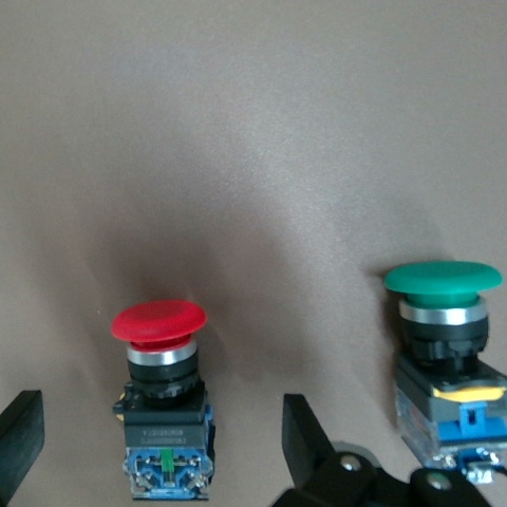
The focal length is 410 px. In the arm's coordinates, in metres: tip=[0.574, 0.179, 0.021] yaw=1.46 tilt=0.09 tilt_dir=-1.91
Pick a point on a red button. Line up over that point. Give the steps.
Red button: at (160, 395)
Spot straight below the gripper: (166, 403)
Gap right in the picture ≈ -0.003 m
Gap up in the picture ≈ 0.005 m
Picture right, in the arm's axes = (cos(yaw), sin(yaw)) = (cos(1.46), sin(1.46)) = (0.111, 0.994)
Picture up, in the arm's axes = (-sin(yaw), cos(yaw)) = (-0.994, 0.111)
Move = gap right · picture right + gap up · picture up = -0.003 · (0.111, 0.994) + 0.005 · (-0.994, 0.111) = (-0.005, -0.002) m
Goal = tip + move = (0.574, 0.179) + (-0.005, -0.002) = (0.569, 0.177) m
Length of the move = √((-0.005)² + (-0.002)²) = 0.005 m
Lined up already (within 0.02 m)? 0.005 < 0.02, so yes
